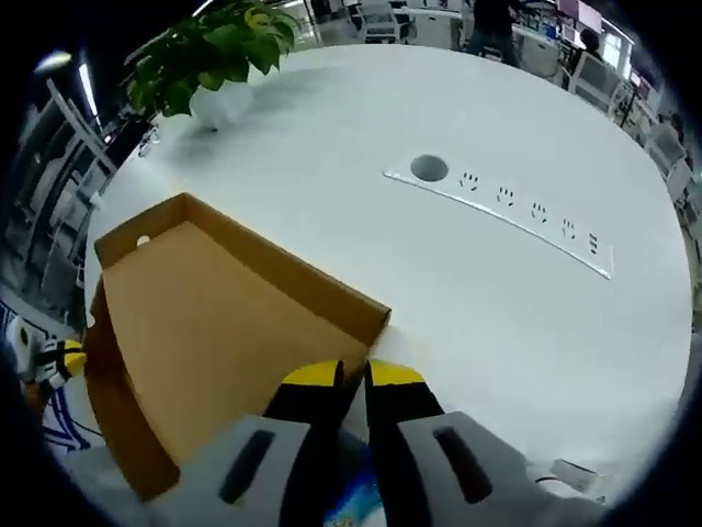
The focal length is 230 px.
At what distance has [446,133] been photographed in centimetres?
24.6

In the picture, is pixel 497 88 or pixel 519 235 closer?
pixel 519 235

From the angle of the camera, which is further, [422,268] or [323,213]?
[323,213]

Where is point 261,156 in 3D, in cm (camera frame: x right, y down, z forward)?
(-13.3, -15.1, 29.8)

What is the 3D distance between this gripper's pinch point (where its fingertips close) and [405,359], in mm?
42

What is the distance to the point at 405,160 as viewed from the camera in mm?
235

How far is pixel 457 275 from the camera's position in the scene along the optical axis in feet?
0.566

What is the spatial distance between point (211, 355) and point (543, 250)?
305 mm

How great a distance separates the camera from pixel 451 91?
0.296m

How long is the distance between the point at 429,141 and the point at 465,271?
0.170 m

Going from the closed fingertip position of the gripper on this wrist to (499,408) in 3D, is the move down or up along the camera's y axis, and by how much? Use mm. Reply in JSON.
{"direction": "down", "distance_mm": 57}

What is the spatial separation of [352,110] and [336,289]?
0.296 metres

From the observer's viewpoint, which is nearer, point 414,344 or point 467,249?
point 414,344

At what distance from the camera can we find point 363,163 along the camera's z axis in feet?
0.807

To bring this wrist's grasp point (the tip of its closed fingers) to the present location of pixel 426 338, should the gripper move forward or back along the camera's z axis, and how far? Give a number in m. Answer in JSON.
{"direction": "forward", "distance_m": 0.030}

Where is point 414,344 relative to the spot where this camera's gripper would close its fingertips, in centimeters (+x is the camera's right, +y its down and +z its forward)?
(3.4, 0.7, 3.0)

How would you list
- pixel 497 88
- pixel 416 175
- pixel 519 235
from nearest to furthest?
pixel 519 235, pixel 416 175, pixel 497 88

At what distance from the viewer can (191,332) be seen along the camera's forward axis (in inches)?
6.28

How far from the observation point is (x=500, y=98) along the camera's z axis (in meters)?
0.275

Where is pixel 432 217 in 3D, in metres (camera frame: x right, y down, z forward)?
(0.073, -0.038, 0.199)

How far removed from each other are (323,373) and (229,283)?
14.3 centimetres

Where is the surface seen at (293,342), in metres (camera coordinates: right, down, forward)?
(-0.043, 0.060, 0.158)

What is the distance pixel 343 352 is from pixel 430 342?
0.210 ft

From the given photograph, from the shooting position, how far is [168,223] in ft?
0.774

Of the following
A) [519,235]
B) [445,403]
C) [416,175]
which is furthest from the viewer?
[416,175]

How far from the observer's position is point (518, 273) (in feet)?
0.525

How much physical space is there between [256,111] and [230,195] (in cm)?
26.3
